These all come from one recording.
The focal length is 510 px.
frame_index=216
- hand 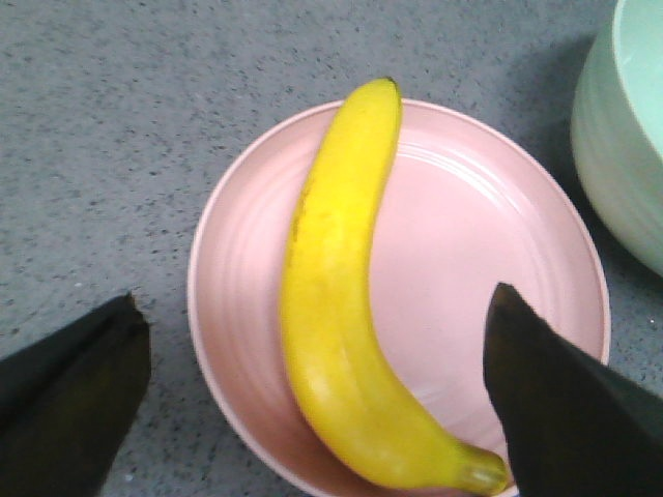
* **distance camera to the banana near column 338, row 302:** 20.4 cm
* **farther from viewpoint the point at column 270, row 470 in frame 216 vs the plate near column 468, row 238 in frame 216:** The plate near column 468, row 238 in frame 216
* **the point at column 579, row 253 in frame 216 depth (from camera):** 26.1 cm
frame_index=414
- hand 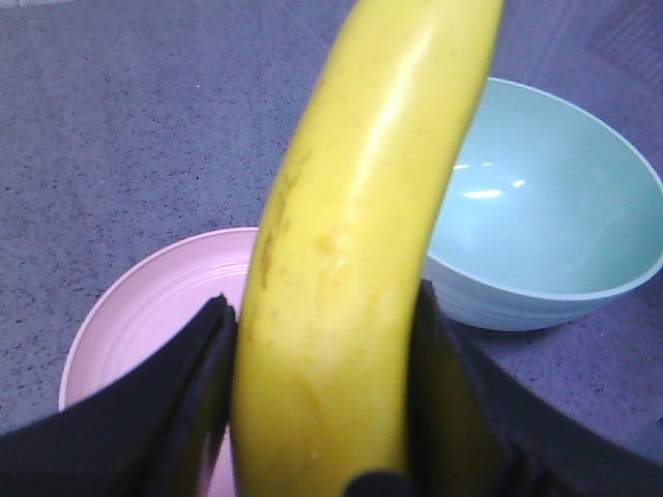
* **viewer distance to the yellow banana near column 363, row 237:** 10.2 cm
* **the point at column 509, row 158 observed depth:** 40.3 cm
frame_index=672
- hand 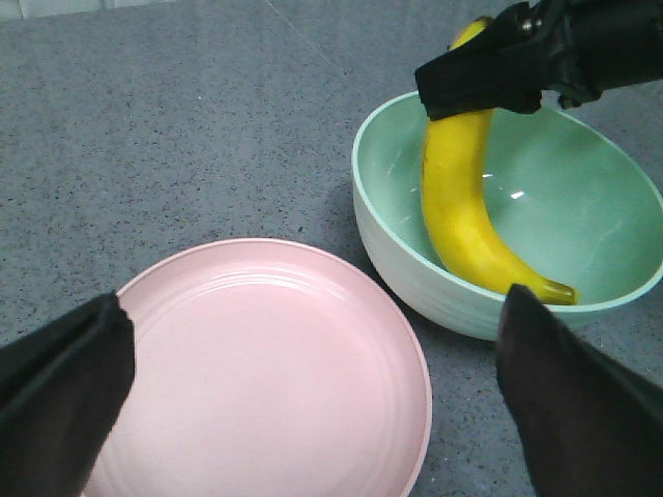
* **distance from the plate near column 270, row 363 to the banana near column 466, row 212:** 15.5 cm
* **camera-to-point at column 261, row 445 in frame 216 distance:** 19.4 cm
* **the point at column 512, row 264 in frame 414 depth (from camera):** 38.0 cm
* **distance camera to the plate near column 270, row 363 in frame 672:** 31.0 cm
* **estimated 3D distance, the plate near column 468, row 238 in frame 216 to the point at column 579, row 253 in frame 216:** 5.5 cm
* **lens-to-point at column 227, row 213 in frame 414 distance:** 38.9 cm
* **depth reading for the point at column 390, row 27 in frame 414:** 11.2 cm
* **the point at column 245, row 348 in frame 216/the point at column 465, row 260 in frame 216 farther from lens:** The point at column 465, row 260 in frame 216
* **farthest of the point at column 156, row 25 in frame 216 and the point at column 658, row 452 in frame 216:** The point at column 156, row 25 in frame 216
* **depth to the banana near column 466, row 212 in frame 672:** 32.4 cm
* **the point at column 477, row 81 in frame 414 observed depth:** 11.8 cm
